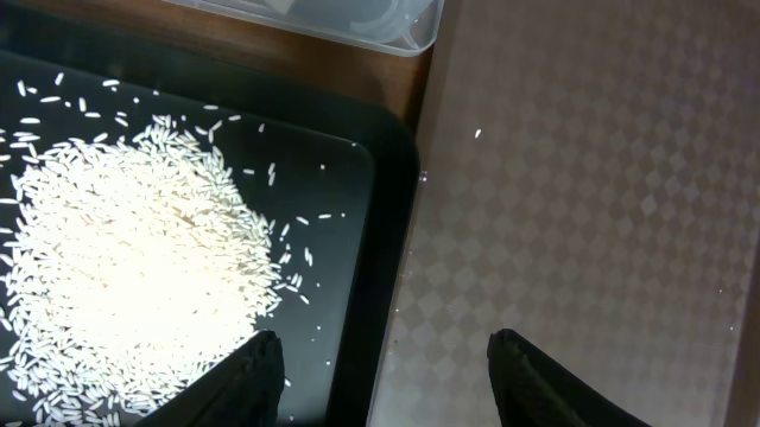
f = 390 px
(1) how far forward must the claw go to be level with the black tray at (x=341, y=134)
Options: 9 centimeters | 13 centimeters | 6 centimeters
Solution: 13 centimeters
(2) How much do the fingers need to go left or right to get in line with the black tray?
Options: left 2 centimeters | right 2 centimeters
Solution: left 2 centimeters
(3) Based on the wrist camera, what up or down move of the end effector aligns it with the black tray?
Options: up 2 centimeters | down 2 centimeters
Solution: up 2 centimeters
